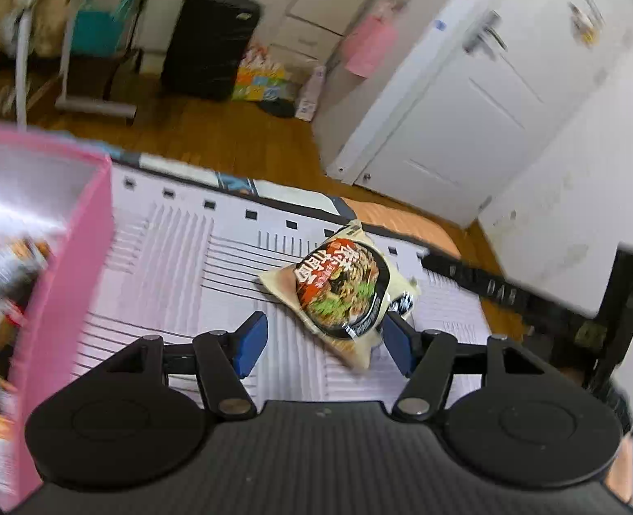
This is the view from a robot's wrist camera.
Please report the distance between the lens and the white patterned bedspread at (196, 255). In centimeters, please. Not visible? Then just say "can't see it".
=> 30.9 centimeters
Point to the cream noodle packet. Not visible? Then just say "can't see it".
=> (343, 292)
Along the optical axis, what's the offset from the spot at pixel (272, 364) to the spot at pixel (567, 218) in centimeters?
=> 87.6 centimeters
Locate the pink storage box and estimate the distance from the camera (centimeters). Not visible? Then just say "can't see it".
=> (69, 271), 15.7 centimeters
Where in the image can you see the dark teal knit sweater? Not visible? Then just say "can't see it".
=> can't see it
